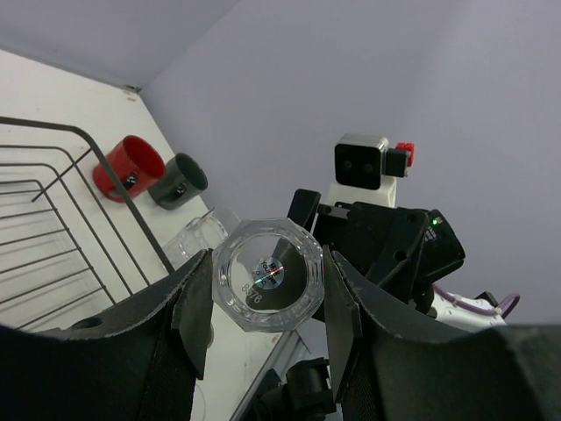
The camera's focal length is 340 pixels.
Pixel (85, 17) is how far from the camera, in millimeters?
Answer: 620 millimeters
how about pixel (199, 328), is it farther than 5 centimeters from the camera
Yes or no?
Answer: yes
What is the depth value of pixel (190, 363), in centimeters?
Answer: 10.0 centimeters
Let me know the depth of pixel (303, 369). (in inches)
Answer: 21.7 inches
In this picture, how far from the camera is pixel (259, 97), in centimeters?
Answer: 84.3 centimeters
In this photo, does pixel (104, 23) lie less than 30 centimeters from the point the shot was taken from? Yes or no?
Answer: no
